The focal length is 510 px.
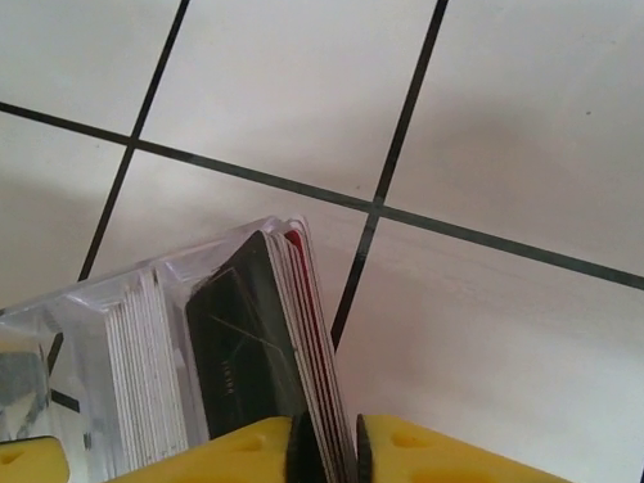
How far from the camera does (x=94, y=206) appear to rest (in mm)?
197

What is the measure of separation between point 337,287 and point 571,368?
3.02 inches

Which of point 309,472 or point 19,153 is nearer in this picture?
point 309,472

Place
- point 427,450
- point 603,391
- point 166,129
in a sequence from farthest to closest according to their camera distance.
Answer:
point 166,129
point 603,391
point 427,450

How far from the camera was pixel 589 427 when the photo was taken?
14.9cm

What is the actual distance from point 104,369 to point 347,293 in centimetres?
7.9

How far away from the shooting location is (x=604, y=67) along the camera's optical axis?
16.7 centimetres

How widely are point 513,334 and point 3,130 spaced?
0.216m

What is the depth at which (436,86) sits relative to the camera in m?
0.178

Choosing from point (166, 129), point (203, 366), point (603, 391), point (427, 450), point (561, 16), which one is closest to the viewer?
point (427, 450)

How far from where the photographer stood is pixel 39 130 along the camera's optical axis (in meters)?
0.209

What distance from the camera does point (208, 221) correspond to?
186 millimetres

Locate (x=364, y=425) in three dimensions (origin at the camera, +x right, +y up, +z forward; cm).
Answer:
(0.7, -3.0, 8.3)

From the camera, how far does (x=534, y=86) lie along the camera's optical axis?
17.1 centimetres

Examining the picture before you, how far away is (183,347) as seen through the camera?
0.118m

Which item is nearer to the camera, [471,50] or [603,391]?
[603,391]

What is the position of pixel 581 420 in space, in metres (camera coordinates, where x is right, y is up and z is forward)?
(0.078, -0.054, 0.150)

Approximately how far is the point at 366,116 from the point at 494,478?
138 millimetres

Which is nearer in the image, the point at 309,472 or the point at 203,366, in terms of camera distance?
the point at 309,472

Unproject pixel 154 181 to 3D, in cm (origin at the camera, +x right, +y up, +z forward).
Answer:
(-6.4, 2.3, 19.4)

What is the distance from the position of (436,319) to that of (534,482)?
10.0cm

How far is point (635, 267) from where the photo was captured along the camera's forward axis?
0.155 m

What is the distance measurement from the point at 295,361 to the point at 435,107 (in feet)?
0.378
